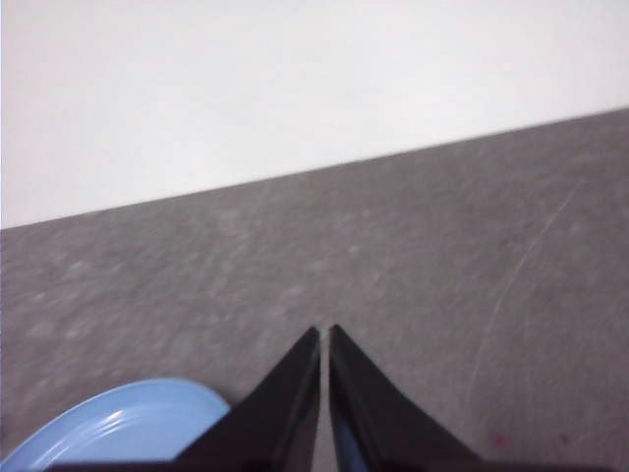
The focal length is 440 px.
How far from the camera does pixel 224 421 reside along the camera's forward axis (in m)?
0.077

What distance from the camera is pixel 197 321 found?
1.518 ft

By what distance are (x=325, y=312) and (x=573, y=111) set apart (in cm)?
52.8

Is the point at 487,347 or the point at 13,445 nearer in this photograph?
the point at 487,347

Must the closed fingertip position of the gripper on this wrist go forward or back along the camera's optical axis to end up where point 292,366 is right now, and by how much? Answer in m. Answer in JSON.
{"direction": "back", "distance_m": 0.026}

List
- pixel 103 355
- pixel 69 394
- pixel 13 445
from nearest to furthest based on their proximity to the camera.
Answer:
pixel 13 445 < pixel 69 394 < pixel 103 355

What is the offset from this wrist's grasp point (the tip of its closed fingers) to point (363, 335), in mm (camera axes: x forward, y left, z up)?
(264, -35, -59)

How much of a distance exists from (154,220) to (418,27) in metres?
0.504

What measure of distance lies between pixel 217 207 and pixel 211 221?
0.048m

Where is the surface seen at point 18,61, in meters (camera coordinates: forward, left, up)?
(0.699, 0.481, 0.274)

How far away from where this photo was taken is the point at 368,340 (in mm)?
382

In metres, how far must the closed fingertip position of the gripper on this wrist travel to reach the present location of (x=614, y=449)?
0.238

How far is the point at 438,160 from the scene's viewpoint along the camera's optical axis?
678 millimetres

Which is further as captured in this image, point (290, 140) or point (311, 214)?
point (290, 140)

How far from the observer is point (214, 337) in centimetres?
43.3

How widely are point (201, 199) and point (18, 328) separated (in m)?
0.333

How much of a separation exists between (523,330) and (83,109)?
0.729 metres

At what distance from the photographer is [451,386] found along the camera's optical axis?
1.056 ft

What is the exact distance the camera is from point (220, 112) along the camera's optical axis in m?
0.721

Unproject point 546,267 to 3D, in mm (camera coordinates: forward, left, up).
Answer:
(410, -207, -31)

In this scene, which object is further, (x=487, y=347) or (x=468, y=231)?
(x=468, y=231)

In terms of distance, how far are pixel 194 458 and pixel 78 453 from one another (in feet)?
1.137

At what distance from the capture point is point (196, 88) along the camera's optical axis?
702 mm

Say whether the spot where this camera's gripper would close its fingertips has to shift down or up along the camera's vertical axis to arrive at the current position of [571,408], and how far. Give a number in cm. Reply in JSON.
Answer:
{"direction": "down", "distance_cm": 8.3}

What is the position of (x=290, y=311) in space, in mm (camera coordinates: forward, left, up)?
(442, 32, -76)

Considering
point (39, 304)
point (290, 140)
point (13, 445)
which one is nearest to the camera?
point (13, 445)

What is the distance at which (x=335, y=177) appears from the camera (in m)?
0.717
